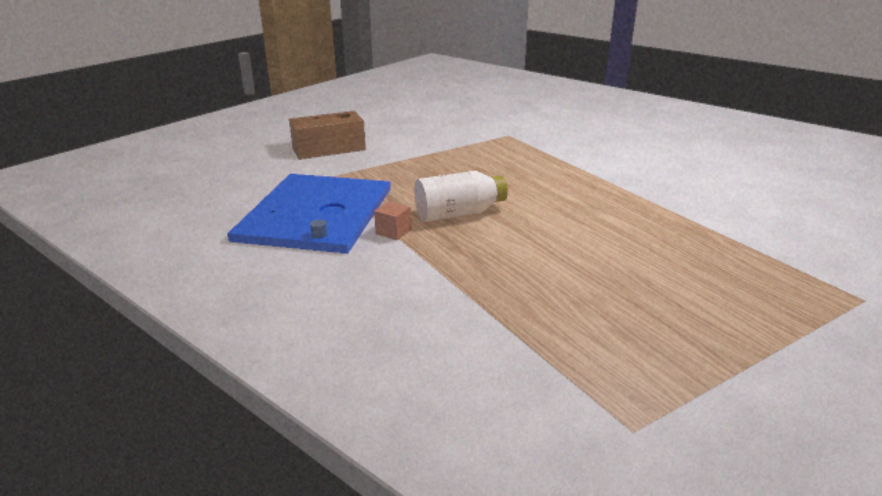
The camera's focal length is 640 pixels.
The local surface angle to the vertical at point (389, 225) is 0°.
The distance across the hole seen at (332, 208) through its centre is 3 centimetres.
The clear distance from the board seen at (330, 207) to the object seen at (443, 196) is 5 centimetres.
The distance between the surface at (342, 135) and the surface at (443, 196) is 27 centimetres.
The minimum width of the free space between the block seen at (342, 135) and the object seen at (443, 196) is 22 centimetres.
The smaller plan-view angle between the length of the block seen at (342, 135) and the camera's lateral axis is 22°.
